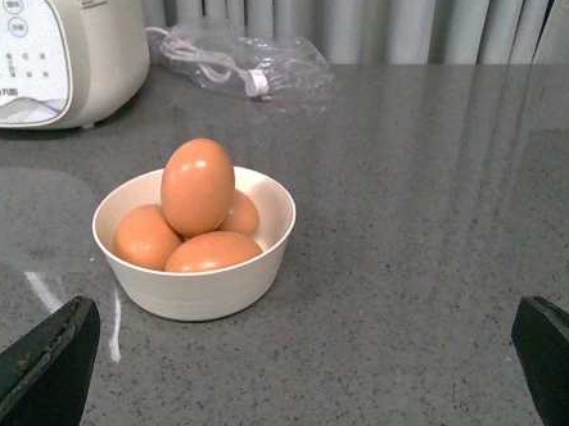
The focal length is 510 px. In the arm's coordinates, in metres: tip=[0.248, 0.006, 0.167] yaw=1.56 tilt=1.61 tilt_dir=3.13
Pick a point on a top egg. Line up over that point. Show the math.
Top egg: pixel (198, 173)
Spot straight below the gripper: below the image
Offset right in the image ≈ -0.040 m
Offset up in the image ≈ 0.176 m
Image right, in the arm's axes = (cos(yaw), sin(yaw)) = (cos(1.56), sin(1.56)) = (0.011, 1.000)
Image up, in the arm's axes = (-sin(yaw), cos(yaw)) = (-1.000, 0.011)
Move = offset right · image right + offset up · image up = -0.040 · (0.011, 1.000) + 0.176 · (-1.000, 0.011) = (-0.176, -0.038) m
New position = tip + move = (0.248, 0.006) + (-0.176, -0.038) = (0.072, -0.032) m
Distance to move = √((-0.176)² + (-0.038)²) = 0.180 m
Lined up already (within 0.02 m)? 0.180 ≥ 0.02, so no
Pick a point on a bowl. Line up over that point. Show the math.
Bowl: pixel (207, 295)
Spot straight below the gripper: below the image
Offset right in the image ≈ -0.035 m
Offset up in the image ≈ 0.131 m
Image right, in the arm's axes = (cos(yaw), sin(yaw)) = (cos(1.56), sin(1.56)) = (0.011, 1.000)
Image up, in the arm's axes = (-sin(yaw), cos(yaw)) = (-1.000, 0.011)
Move = offset right · image right + offset up · image up = -0.035 · (0.011, 1.000) + 0.131 · (-1.000, 0.011) = (-0.131, -0.034) m
New position = tip + move = (0.248, 0.006) + (-0.131, -0.034) = (0.117, -0.028) m
Distance to move = √((-0.131)² + (-0.034)²) = 0.135 m
Lined up already (within 0.02 m)? 0.135 ≥ 0.02, so no
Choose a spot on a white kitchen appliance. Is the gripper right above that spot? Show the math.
White kitchen appliance: pixel (21, 13)
Spot straight below the gripper: below the image
Offset right in the image ≈ -0.203 m
Offset up in the image ≈ 0.366 m
Image right, in the arm's axes = (cos(yaw), sin(yaw)) = (cos(1.56), sin(1.56)) = (0.011, 1.000)
Image up, in the arm's axes = (-sin(yaw), cos(yaw)) = (-1.000, 0.011)
Move = offset right · image right + offset up · image up = -0.203 · (0.011, 1.000) + 0.366 · (-1.000, 0.011) = (-0.368, -0.199) m
New position = tip + move = (0.248, 0.006) + (-0.368, -0.199) = (-0.120, -0.193) m
Distance to move = √((-0.368)² + (-0.199)²) = 0.418 m
Lined up (within 0.02 m)? 0.418 ≥ 0.02, so no
